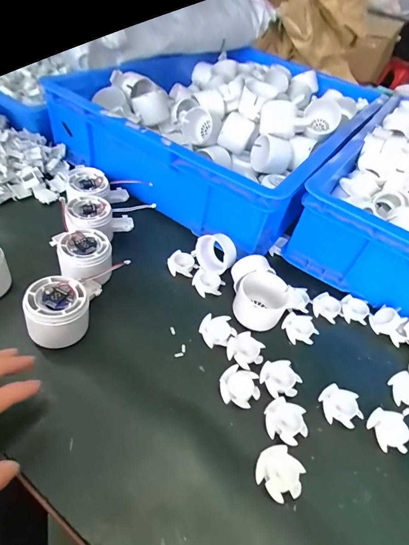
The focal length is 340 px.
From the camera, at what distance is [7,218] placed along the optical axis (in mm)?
465

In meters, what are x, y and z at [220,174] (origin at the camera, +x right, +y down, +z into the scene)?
(0.020, -0.122, 0.417)

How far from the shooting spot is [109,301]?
15.28 inches

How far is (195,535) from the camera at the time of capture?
0.257 m

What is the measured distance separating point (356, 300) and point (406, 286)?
0.198 ft

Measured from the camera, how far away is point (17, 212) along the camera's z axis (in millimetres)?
476

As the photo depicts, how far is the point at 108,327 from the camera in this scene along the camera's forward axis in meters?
0.363

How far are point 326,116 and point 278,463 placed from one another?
0.548 m

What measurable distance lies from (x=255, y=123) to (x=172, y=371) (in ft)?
1.446

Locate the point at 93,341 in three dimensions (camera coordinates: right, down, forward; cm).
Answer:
(-11.7, 7.3, 35.2)

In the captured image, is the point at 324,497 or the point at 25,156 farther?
the point at 25,156

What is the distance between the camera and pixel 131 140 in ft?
1.578

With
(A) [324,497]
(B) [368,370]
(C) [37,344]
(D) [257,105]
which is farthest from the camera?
(D) [257,105]

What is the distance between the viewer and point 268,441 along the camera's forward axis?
315 millimetres

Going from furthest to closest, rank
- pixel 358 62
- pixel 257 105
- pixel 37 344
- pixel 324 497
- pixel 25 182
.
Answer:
pixel 358 62, pixel 257 105, pixel 25 182, pixel 37 344, pixel 324 497

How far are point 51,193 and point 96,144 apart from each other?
0.113 meters

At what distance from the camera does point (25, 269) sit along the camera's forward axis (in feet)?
1.398

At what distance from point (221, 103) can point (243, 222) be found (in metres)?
0.325

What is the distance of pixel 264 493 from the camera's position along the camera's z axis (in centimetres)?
28.3

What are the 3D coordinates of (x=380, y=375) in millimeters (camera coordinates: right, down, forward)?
(202, 118, 386)

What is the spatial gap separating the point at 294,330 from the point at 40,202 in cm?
40.2

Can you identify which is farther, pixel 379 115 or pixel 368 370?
pixel 379 115

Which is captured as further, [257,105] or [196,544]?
[257,105]
